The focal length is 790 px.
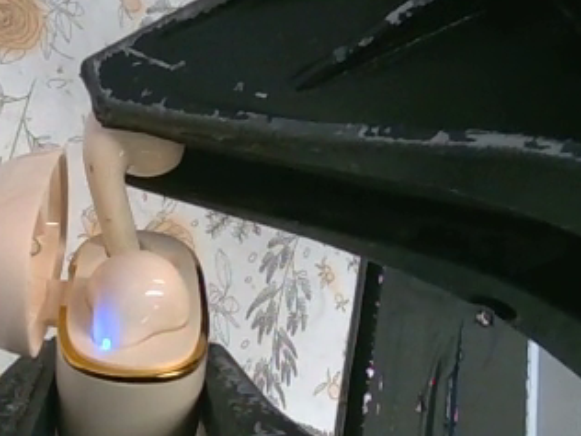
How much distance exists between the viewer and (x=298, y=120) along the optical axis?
12.8 cm

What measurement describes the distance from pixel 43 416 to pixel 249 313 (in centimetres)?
30.1

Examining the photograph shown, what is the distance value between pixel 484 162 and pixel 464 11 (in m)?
0.030

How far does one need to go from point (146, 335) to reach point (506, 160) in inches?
2.20

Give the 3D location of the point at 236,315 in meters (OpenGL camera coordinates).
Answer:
(-0.029, -0.049, -0.399)

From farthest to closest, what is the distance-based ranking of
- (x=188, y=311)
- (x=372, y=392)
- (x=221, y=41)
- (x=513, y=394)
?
(x=513, y=394) > (x=372, y=392) > (x=221, y=41) > (x=188, y=311)

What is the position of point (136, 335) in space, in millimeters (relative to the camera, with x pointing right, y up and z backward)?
(-22, -16, -108)

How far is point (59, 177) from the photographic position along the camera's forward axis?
12.3cm

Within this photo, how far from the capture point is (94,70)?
0.437 ft

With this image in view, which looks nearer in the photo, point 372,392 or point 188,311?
point 188,311

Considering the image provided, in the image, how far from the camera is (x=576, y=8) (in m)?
0.135

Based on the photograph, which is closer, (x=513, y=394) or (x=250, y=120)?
(x=250, y=120)

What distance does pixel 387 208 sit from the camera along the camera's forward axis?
0.148 metres

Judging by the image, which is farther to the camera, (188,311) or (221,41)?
(221,41)

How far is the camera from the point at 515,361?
510 mm

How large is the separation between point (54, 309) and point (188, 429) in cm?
2.7

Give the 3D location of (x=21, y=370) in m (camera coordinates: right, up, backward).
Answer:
(-0.042, -0.024, -0.117)

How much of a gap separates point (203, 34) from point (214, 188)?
0.095ft

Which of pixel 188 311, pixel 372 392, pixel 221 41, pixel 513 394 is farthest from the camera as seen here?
pixel 513 394

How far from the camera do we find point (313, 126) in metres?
0.127

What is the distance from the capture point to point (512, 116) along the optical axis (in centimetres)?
13.0

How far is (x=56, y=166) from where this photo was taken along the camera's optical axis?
12.2 centimetres

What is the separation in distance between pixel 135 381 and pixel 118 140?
0.048m
